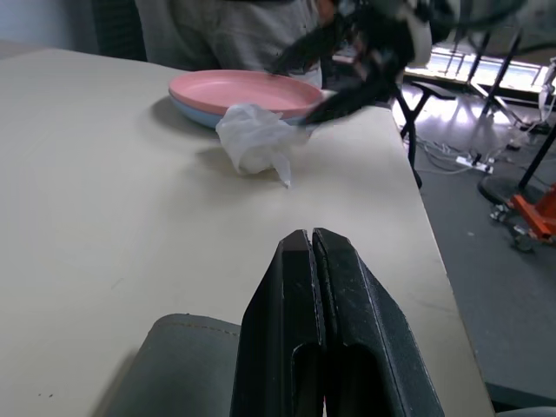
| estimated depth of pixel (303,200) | 0.286 meters |
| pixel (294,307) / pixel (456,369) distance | 0.161 meters |
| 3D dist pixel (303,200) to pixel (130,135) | 0.198 meters |
